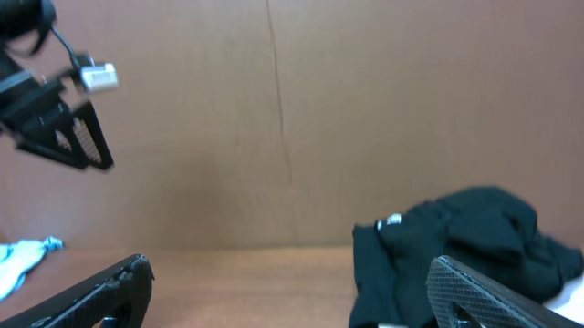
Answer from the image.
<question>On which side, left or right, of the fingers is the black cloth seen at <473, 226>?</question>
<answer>right</answer>
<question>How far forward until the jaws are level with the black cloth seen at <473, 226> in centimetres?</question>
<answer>approx. 20.4 cm</answer>
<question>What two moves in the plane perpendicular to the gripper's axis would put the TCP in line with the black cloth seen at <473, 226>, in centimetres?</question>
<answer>right by 20.8 cm; down by 13.4 cm</answer>
